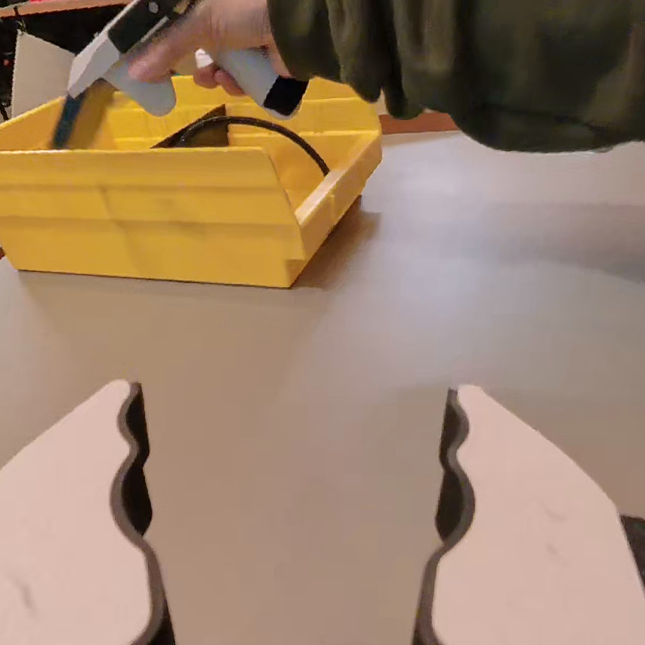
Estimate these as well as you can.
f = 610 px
- From the viewpoint of this shot, is point (63, 477) under 20 centimeters away?
- yes
- Checking: how far is point (466, 183) from my camera right now?
- 59.5 centimeters
- At what distance from the camera does point (501, 165) appear?
- 62.2 centimeters
